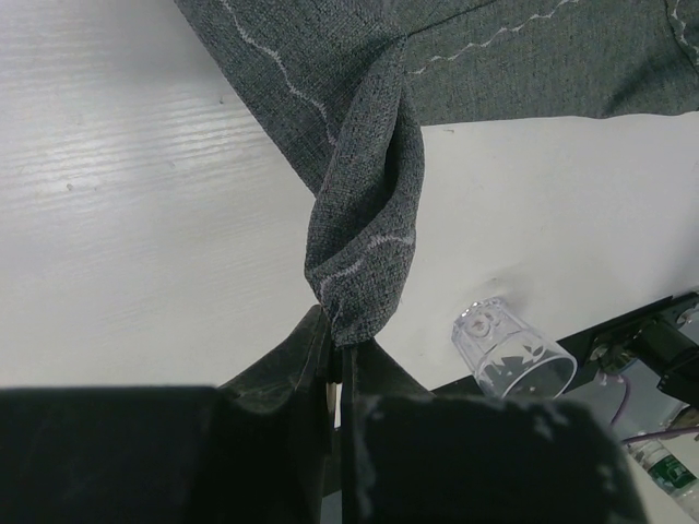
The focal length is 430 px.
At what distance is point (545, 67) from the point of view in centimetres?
28.1

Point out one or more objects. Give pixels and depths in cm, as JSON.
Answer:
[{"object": "cloth", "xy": [366, 218], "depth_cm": 11.8}]

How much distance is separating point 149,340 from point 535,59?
32.2 cm

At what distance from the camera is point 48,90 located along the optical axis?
0.195m

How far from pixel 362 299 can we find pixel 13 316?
25.1 centimetres

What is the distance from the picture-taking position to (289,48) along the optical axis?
144 mm

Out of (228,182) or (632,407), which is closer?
(228,182)

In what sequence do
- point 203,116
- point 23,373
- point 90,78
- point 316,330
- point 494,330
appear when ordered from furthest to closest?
point 494,330
point 23,373
point 203,116
point 90,78
point 316,330

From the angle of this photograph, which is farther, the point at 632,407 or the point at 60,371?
the point at 632,407

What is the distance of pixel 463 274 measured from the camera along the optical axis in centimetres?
38.5

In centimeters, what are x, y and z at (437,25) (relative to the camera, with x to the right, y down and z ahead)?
(4.7, -13.5, 23.9)

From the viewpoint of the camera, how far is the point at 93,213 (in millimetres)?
234

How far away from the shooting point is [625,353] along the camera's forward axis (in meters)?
0.603

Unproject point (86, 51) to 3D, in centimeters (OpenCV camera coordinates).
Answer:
(-12.2, -9.8, 19.2)

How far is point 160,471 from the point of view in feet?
0.100

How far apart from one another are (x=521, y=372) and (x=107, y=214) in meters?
0.324

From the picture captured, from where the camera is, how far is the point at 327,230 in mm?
117

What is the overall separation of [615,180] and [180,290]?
38.3 cm
